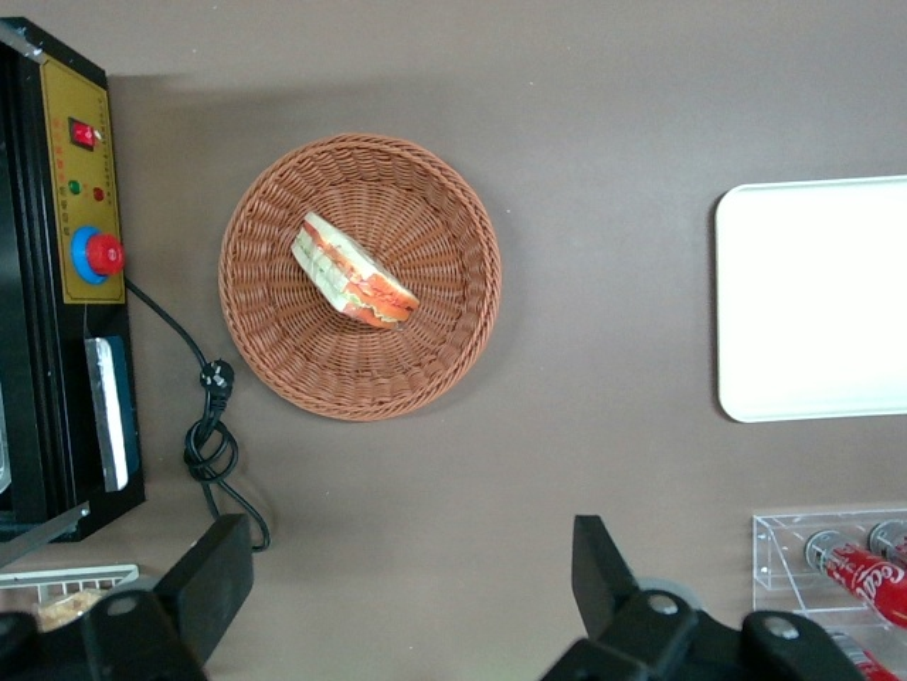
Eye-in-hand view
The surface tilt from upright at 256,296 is 38 degrees.
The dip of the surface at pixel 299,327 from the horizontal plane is 6 degrees.
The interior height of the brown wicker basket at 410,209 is 1.7 inches.
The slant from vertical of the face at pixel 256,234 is 35 degrees.
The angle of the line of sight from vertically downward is 4 degrees.
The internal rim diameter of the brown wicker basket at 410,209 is 10.8 inches.
